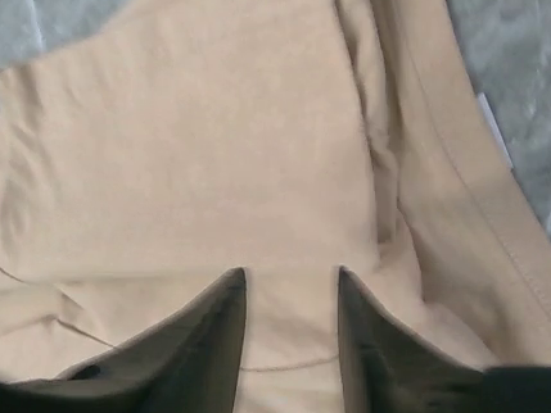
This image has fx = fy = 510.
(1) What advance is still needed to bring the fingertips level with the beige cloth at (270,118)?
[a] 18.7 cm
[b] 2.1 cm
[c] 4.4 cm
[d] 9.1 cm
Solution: [d] 9.1 cm
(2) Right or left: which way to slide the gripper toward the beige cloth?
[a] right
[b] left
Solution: [b] left
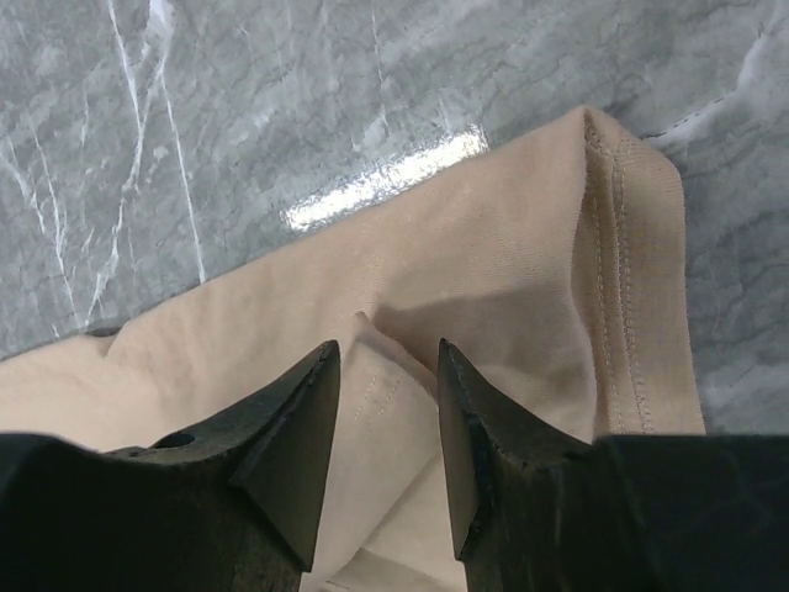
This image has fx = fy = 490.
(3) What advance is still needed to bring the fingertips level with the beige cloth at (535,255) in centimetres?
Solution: 1.4 cm.
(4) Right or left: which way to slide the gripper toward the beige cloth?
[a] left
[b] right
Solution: [b] right
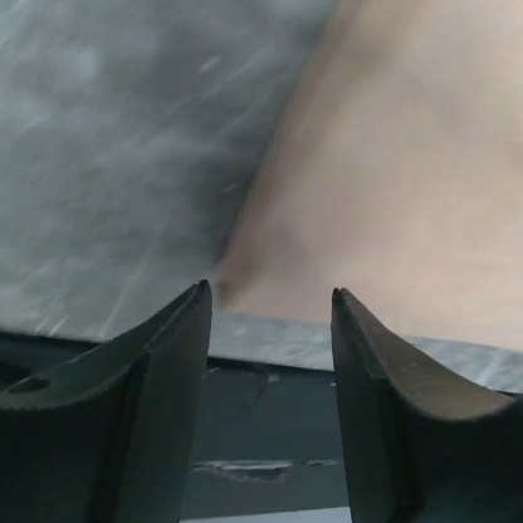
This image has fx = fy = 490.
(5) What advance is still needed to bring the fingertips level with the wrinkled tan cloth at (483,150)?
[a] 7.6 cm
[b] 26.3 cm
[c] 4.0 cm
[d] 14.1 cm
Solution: [a] 7.6 cm
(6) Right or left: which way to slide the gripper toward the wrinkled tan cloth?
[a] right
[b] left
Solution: [a] right
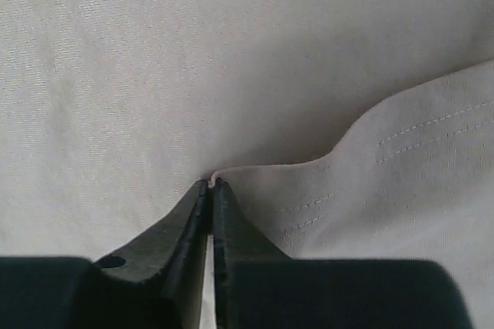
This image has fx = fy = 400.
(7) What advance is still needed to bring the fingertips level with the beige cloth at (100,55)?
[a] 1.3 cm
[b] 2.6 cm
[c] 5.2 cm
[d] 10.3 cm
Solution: [b] 2.6 cm
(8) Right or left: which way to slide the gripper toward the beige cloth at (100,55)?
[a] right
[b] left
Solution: [b] left
